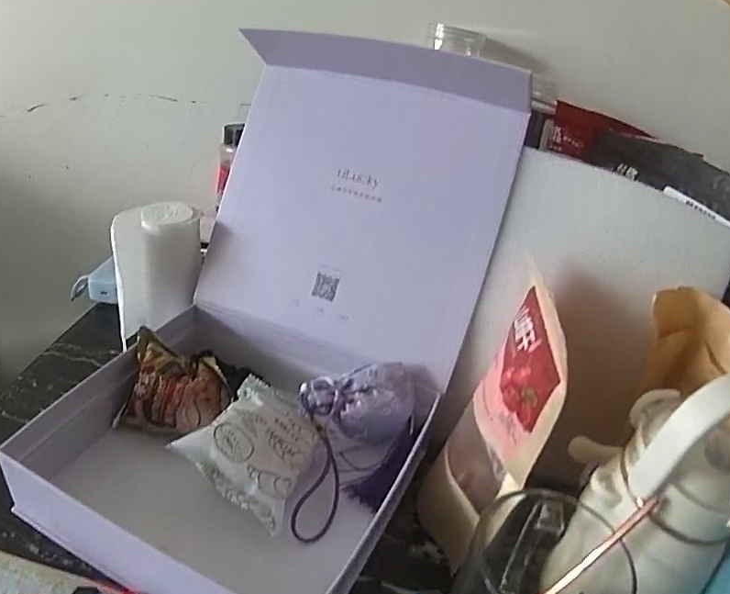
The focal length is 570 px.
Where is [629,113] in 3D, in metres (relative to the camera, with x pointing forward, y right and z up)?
(0.550, 0.291, 0.215)

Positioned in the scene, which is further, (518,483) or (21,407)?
(21,407)

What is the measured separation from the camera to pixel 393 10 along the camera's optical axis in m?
0.562

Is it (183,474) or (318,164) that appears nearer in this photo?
(183,474)

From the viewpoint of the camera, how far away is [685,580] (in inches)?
9.70

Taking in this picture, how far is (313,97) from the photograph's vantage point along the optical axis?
0.458 meters

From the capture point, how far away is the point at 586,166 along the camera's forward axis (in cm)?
38.5

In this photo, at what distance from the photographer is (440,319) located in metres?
0.420

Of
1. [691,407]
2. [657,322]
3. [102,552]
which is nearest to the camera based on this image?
[691,407]

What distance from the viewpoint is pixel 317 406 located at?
15.42 inches

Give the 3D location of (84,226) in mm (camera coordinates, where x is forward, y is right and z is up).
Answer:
(733, -387, 118)

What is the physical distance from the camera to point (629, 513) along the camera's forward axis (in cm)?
26.0

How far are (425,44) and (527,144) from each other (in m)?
0.221

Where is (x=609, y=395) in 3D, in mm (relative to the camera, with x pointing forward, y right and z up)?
(379, 179, -60)

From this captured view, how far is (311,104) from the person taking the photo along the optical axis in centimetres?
45.9

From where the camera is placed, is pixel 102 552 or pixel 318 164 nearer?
pixel 102 552

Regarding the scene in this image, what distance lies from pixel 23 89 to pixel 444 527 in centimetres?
75.4

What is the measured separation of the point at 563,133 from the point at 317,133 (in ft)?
0.869

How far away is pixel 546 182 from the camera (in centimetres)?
40.1

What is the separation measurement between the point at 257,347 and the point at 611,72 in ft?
1.555

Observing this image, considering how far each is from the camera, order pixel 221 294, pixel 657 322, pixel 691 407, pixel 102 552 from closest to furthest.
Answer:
pixel 691 407 < pixel 102 552 < pixel 657 322 < pixel 221 294

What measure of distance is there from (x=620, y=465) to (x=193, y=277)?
0.372 m

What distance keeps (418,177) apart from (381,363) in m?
0.146
